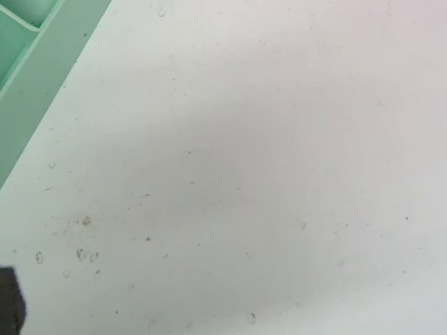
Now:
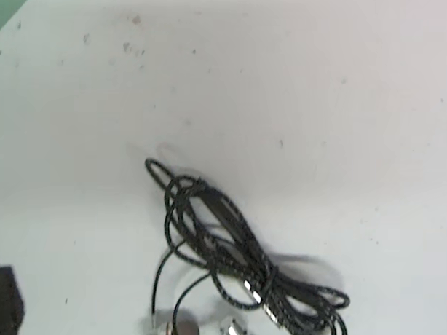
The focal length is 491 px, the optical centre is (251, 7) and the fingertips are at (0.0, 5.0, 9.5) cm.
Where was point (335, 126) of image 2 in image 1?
[305, 278]
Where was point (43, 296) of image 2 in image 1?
out of view
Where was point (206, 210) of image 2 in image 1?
out of view
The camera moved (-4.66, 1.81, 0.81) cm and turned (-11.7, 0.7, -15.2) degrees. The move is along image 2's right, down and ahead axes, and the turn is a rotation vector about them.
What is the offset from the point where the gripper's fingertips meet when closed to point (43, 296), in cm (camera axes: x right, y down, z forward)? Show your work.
In image 1: out of view, so can't triangulate
Estimated depth ≈ 21.8 cm
Right of the camera ≈ -9.2 cm
Down from the camera ≈ 12.0 cm
Offset = (right, down, depth) - fingertips = (-9.2, 12.0, 21.8) - (0.0, 5.0, 9.5) = (-9.2, 7.0, 12.3) cm
Between the fingers? no
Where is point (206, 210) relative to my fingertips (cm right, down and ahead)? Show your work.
In image 1: out of view, so can't triangulate
Estimated depth ≈ 23.4 cm
Right of the camera ≈ -2.1 cm
Down from the camera ≈ 9.1 cm
Offset = (right, down, depth) - fingertips = (-2.1, 9.1, 23.4) - (0.0, 5.0, 9.5) = (-2.1, 4.1, 13.9) cm
Between the fingers? no
